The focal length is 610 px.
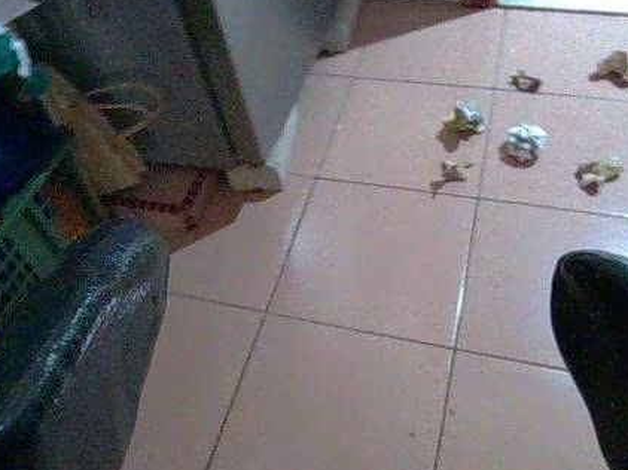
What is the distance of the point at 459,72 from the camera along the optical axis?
115.1 centimetres

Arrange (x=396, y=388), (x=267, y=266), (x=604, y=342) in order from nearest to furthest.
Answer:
(x=604, y=342)
(x=396, y=388)
(x=267, y=266)

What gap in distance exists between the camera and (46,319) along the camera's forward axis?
6.8cm

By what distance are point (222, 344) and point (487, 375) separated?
1.260 feet

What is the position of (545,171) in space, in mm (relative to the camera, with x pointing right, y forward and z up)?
(386, 995, 106)

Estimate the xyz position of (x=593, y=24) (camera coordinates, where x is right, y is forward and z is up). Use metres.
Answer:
(0.558, 1.184, 0.422)

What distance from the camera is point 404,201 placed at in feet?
3.27

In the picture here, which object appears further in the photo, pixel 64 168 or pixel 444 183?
pixel 444 183

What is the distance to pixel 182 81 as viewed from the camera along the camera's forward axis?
86.8cm

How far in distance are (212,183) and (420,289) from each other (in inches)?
15.98

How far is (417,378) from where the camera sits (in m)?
0.83

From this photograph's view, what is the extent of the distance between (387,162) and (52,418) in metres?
1.01

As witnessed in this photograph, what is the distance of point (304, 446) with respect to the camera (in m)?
0.80

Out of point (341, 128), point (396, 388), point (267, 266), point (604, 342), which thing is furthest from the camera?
point (341, 128)

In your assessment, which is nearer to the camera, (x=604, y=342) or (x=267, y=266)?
(x=604, y=342)

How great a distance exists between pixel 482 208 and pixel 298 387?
411 millimetres

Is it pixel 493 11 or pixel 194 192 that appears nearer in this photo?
pixel 194 192

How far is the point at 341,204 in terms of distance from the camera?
1012 millimetres

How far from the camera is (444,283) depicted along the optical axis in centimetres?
90.5

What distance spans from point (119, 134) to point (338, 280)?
1.321ft

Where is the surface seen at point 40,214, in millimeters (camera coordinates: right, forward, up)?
(-375, 818, 27)

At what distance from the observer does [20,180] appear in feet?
2.57

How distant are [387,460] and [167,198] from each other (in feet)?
1.79
